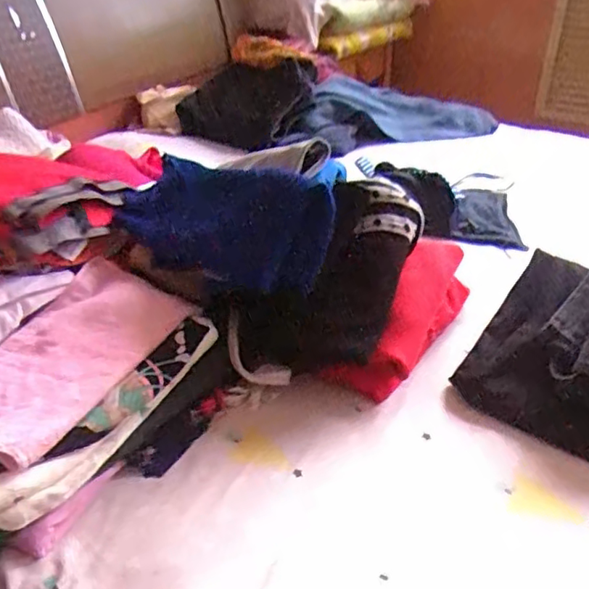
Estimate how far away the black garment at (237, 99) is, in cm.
159.4
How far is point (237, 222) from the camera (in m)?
0.768
